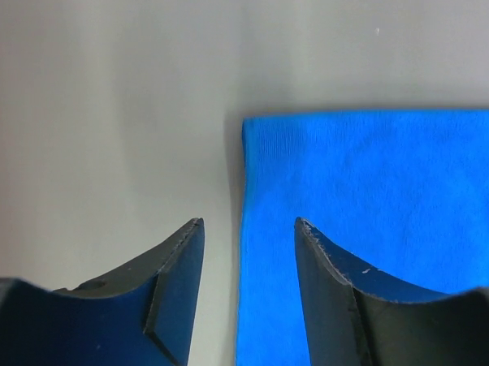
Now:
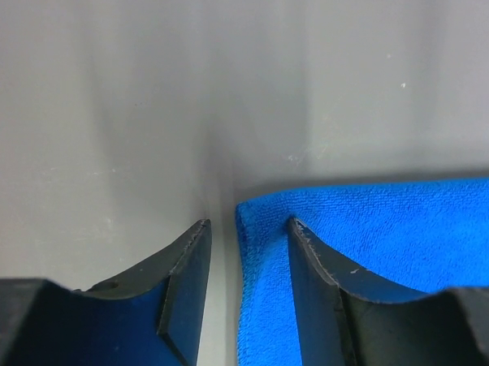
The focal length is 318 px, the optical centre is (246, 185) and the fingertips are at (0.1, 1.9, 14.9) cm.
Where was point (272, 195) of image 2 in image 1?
[273, 117]
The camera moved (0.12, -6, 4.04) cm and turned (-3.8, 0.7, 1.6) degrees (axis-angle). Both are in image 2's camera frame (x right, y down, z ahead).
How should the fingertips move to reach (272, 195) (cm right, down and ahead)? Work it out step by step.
In image 1: (273, 117)
Lens distortion: small
Without the rotation = (273, 117) rotated by (3.8, -0.7, -1.6) degrees = (267, 94)
Parallax in y = 94 - 195 = -101 px
Pixels from centre = 94 - 185 = -91 px
Depth = (focal length * move down - pixels from centre * move ahead) / parallax = (318 * (-6) - (-91) * 4.04) / (-101) = (-1908 - (-367.64)) / (-101) = -1540.36 / (-101) = 15.3 cm
Right of the camera = (x - centre x) * depth / focal length = (272 - 246) * 15.3 / 318 = 1.3 cm
Down from the camera = (y - centre y) * depth / focal length = (195 - 185) * 15.3 / 318 = 0.5 cm
Offset = (right, down, depth) - fingertips = (1.3, 0.5, 15.3) - (0.1, 1.9, 14.9) = (1.2, -1.4, 0.4) cm
Is that point where the fingertips would close? maybe
